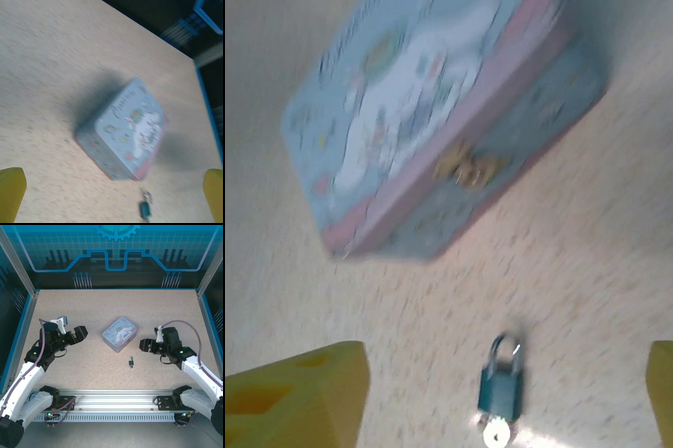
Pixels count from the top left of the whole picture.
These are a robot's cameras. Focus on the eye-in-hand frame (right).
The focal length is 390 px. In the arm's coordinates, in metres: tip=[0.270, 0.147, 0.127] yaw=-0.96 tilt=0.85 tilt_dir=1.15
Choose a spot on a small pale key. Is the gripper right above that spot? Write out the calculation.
Small pale key: at (498, 435)
Going straight down, the gripper lands at: (627, 333)
Offset right in the picture ~ -0.077 m
Offset up in the picture ~ -0.057 m
Picture right, in the arm's axes = (cos(yaw), sin(yaw)) = (cos(-0.96), sin(-0.96)) = (0.574, -0.819)
Picture up, in the arm's axes = (-sin(yaw), cos(yaw)) = (0.819, 0.574)
Move = offset right * picture right + offset up * picture up = -0.077 * (0.574, -0.819) + (-0.057) * (0.819, 0.574) = (-0.091, 0.030) m
New position = tip + move = (0.270, 0.147) + (-0.091, 0.030) = (0.179, 0.177) m
Distance to move = sqrt((-0.091)**2 + 0.030**2) = 0.096 m
Lined up (within 0.02 m)? 0.096 >= 0.02, so no
